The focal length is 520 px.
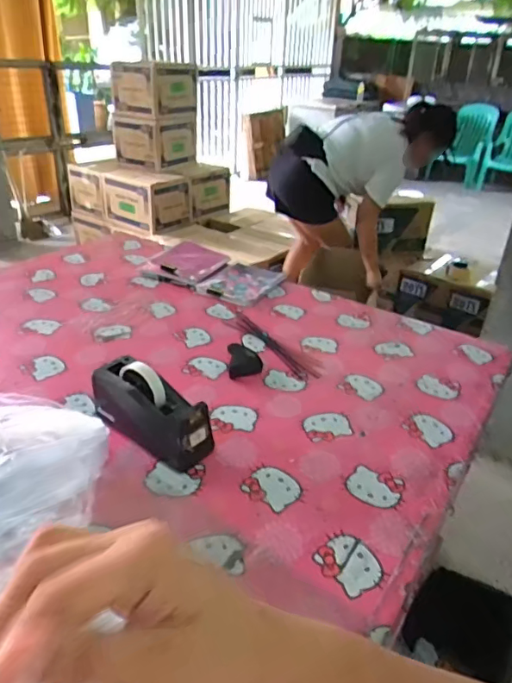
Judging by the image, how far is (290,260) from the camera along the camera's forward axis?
2.580 m

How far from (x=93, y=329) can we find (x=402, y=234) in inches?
79.14

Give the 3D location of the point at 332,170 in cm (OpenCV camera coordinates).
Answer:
(33.2, -74.5, 226.5)

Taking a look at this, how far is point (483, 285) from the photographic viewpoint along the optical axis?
2557 mm

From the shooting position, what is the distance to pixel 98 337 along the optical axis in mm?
1090

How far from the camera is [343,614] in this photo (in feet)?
1.948

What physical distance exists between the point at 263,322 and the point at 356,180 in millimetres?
1313

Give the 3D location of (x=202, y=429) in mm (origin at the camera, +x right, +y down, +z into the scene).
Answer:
(-78, 129, 765)

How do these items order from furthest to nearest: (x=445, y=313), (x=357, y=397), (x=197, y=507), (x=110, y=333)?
(x=445, y=313) > (x=110, y=333) > (x=357, y=397) > (x=197, y=507)

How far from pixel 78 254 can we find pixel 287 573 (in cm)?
113.2

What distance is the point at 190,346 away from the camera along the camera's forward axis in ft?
3.584

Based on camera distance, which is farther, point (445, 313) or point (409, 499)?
point (445, 313)

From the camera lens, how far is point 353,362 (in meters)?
1.048

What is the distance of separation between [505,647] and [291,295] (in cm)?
95.1

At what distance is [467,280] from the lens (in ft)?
8.305

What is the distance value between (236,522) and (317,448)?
0.655 ft

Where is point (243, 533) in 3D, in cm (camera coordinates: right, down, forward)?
(-1.6, 25.1, 68.1)

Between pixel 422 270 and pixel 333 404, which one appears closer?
pixel 333 404

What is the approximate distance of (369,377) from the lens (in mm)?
1010

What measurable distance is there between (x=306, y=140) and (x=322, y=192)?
0.761 ft

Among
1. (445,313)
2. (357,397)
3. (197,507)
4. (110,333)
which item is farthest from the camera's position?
(445,313)

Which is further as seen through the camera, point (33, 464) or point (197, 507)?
point (197, 507)

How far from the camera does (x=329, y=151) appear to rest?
88.33 inches
